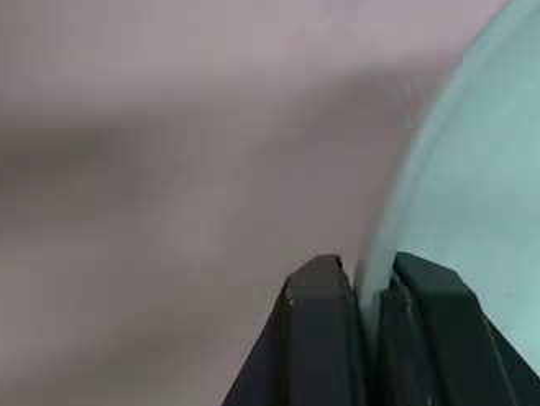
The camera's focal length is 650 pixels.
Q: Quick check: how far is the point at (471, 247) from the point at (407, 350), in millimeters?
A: 51mm.
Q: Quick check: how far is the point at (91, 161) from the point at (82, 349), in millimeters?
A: 42mm.
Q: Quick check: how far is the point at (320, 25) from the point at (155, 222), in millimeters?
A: 74mm.
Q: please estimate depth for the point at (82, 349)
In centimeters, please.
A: 13cm.
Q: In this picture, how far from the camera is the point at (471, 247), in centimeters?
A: 12cm.
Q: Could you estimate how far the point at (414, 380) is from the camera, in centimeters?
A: 7cm.
